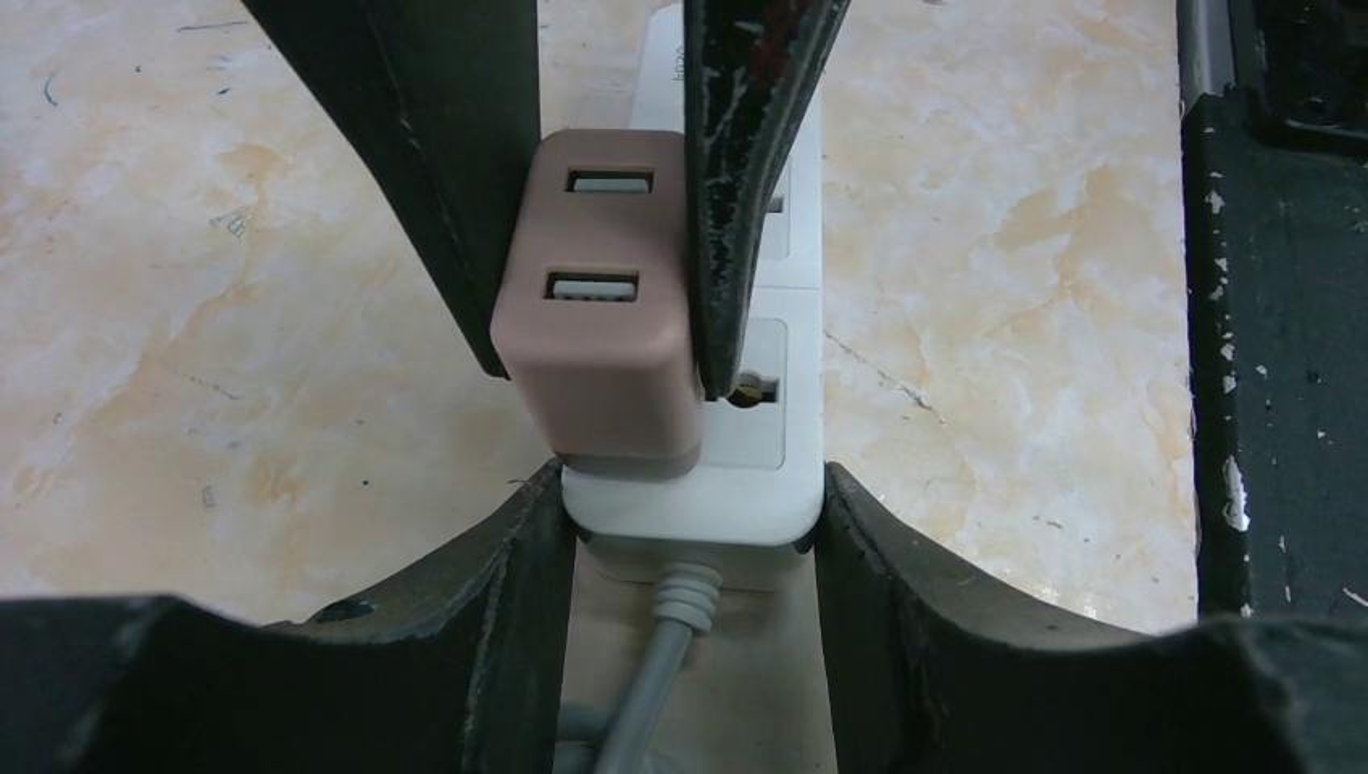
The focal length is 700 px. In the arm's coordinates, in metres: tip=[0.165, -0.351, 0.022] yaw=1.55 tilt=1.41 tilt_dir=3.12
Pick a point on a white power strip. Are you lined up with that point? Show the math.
White power strip: at (725, 516)
Spot straight below the gripper: (695, 477)
Gap right in the picture ≈ 0.005 m
Gap up in the picture ≈ -0.016 m
Picture right, in the arm's axes = (cos(yaw), sin(yaw)) = (cos(1.55), sin(1.55)) = (0.021, 1.000)
Picture up, in the arm's axes = (-sin(yaw), cos(yaw)) = (-1.000, 0.021)
Move = gap right × picture right + gap up × picture up = 0.005 × (0.021, 1.000) + (-0.016) × (-1.000, 0.021) = (0.016, 0.005) m
Target = tip + move = (0.165, -0.351) + (0.016, 0.005) = (0.181, -0.346) m
Distance to move = √(0.016² + 0.005²) = 0.017 m
Lined up (within 0.02 m)? 0.017 < 0.02, so yes
